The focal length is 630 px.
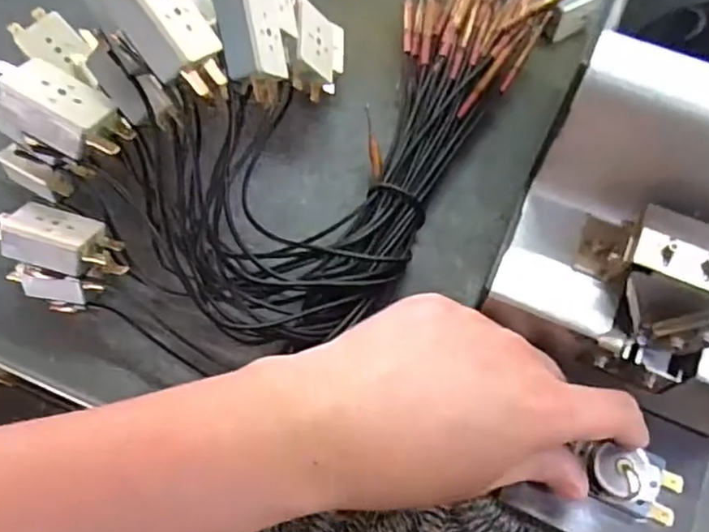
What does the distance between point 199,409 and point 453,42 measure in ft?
0.829

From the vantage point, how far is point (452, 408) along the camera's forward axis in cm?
21.1

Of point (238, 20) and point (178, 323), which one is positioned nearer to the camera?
point (238, 20)

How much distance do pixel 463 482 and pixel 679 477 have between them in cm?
12.6

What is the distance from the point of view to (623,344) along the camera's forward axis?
0.248 meters

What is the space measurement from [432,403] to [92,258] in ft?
0.586

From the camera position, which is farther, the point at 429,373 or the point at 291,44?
the point at 291,44

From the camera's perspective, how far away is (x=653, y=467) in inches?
10.58

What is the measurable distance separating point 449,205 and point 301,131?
99 millimetres

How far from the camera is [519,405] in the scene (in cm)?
21.8

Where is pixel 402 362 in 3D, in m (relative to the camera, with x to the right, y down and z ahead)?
(0.017, 0.034, 0.219)

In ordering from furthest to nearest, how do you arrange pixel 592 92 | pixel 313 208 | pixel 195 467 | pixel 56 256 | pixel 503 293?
1. pixel 313 208
2. pixel 56 256
3. pixel 503 293
4. pixel 592 92
5. pixel 195 467

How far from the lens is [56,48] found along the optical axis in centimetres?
33.9

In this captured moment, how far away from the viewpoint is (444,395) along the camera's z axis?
0.696ft

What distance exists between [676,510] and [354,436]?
6.51 inches

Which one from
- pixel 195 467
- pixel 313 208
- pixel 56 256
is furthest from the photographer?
pixel 313 208

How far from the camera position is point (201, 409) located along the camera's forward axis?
20.3cm

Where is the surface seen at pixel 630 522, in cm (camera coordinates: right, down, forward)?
(12.1, 11.2, 27.1)

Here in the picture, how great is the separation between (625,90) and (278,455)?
16.7 cm

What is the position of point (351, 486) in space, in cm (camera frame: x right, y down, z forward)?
(-0.1, 7.2, 20.2)

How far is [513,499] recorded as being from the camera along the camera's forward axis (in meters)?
0.275

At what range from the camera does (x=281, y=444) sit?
19.7 cm

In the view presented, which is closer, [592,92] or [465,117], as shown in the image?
[592,92]
